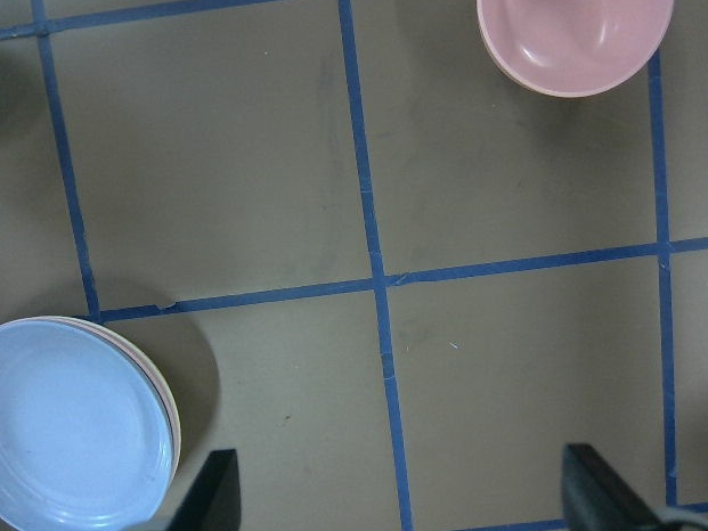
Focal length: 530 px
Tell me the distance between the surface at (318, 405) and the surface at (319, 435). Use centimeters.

2.9

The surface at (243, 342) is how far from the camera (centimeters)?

45.9

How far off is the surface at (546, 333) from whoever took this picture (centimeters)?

44.9

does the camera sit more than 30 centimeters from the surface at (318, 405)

Yes.

